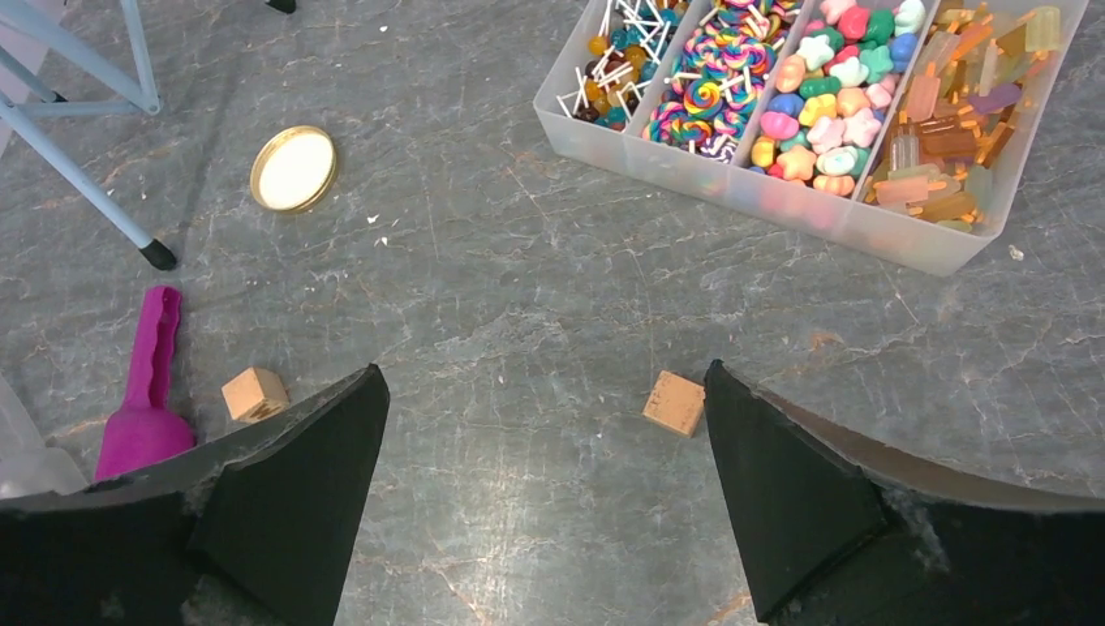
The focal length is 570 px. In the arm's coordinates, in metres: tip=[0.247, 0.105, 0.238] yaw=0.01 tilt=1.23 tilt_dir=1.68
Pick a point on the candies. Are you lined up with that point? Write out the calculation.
Candies: pixel (808, 90)
Spot straight below the gripper: (642, 455)
Offset right in the image ≈ 0.124 m
Offset up in the image ≈ 0.224 m
Image right, in the arm's axes = (cos(yaw), sin(yaw)) = (cos(0.01), sin(0.01)) = (1.000, 0.010)
Image up, in the arm's axes = (-sin(yaw), cos(yaw)) = (-0.010, 1.000)
Move = offset right × image right + offset up × image up = 0.124 × (1.000, 0.010) + 0.224 × (-0.010, 1.000) = (0.122, 0.225) m
Goal = tip + move = (0.247, 0.105) + (0.122, 0.225) = (0.369, 0.330) m
Distance to move = √(0.122² + 0.225²) = 0.256 m
Lined up (within 0.02 m)? 0.256 ≥ 0.02, so no
